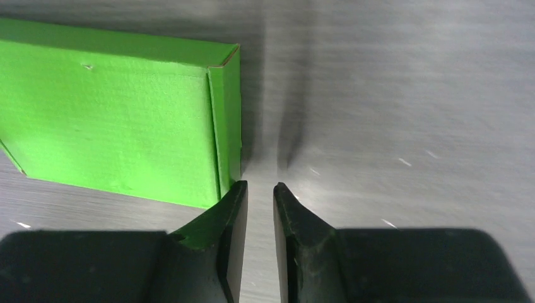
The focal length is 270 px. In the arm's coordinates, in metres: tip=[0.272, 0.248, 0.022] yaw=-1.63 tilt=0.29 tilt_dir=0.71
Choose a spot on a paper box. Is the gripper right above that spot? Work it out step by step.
Paper box: at (121, 106)
Where the gripper would land: (263, 173)
Gap right in the image ~ -0.052 m
Gap up in the image ~ 0.053 m
Image right, in the arm's axes = (cos(yaw), sin(yaw)) = (cos(-1.63), sin(-1.63)) = (-0.059, -0.998)
Image up, in the arm's axes = (-sin(yaw), cos(yaw)) = (0.998, -0.059)
Move = gap right * image right + gap up * image up = -0.052 * (-0.059, -0.998) + 0.053 * (0.998, -0.059) = (0.056, 0.049) m
New position = tip + move = (0.272, 0.248) + (0.056, 0.049) = (0.328, 0.297) m
Distance to move = sqrt(0.056**2 + 0.049**2) = 0.074 m
Lined up (within 0.02 m)? 0.074 >= 0.02, so no
